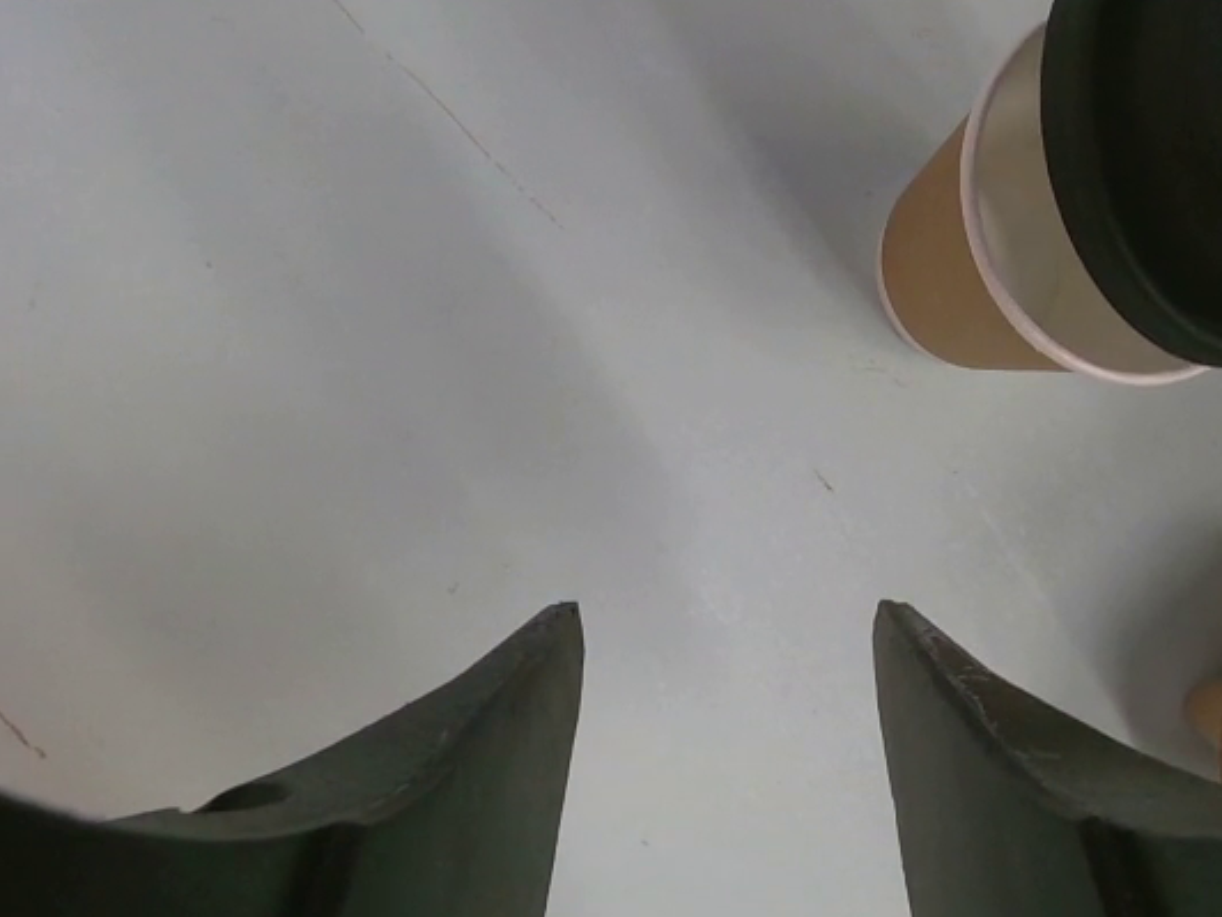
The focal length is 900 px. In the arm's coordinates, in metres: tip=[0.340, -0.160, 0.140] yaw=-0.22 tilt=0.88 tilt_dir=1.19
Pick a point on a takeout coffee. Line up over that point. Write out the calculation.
Takeout coffee: pixel (1142, 173)
Where the gripper would land: (653, 574)
Gap right in the image ≈ 0.070 m
Gap up in the image ≈ 0.076 m
Image right, in the arm's axes = (cos(yaw), sin(yaw)) = (cos(-0.22), sin(-0.22)) = (0.976, -0.218)
Image up, in the arm's axes = (-sin(yaw), cos(yaw)) = (0.218, 0.976)
Move = gap right * image right + gap up * image up = 0.070 * (0.976, -0.218) + 0.076 * (0.218, 0.976) = (0.085, 0.059) m
New position = tip + move = (0.340, -0.160) + (0.085, 0.059) = (0.425, -0.101) m
Distance to move = sqrt(0.085^2 + 0.059^2) = 0.103 m
Lined up already (within 0.02 m)? 0.103 >= 0.02, so no
